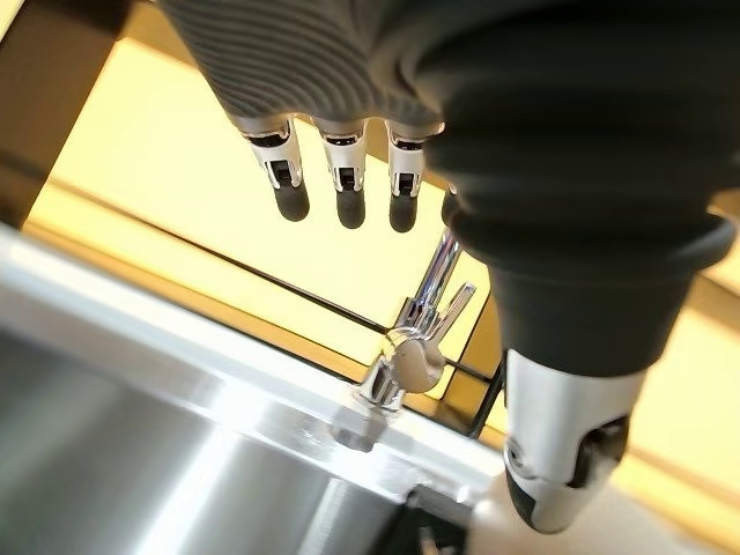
Q: Judging from the image, how far is the point at column 635, row 202 from the point at column 593, row 293? [centimetres] No need to be exact. Return JSON.
A: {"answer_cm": 2}
Q: Which is further into the scene, the point at column 533, row 434 or the point at column 635, row 202? Return JSON.
A: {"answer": "point at column 533, row 434"}
Q: What's the depth to the point at column 335, row 74? [centimetres] No need to be exact. Return JSON.
A: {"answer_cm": 7}
Q: The point at column 593, row 293 vs the point at column 601, row 428: is the first one farther from the camera? Return JSON.
A: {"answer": false}
Q: How far would I have to move to get from the point at column 533, row 434 to the point at column 601, row 428 in a straight line? [centimetres] No need to be exact. Return JSON.
A: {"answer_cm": 2}
Q: Distance from the point at column 335, row 74 to the point at column 643, row 265? [centimetres] No need to be exact. Return JSON.
A: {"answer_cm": 7}
Q: Please tell me the depth of the point at column 643, row 265 as seen from the camera. [centimetres] No need to be exact. Return JSON.
A: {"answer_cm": 6}
Q: I'd like the distance from the camera to the point at column 619, row 280. [centimetres] No need to be exact. Return JSON.
A: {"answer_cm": 6}
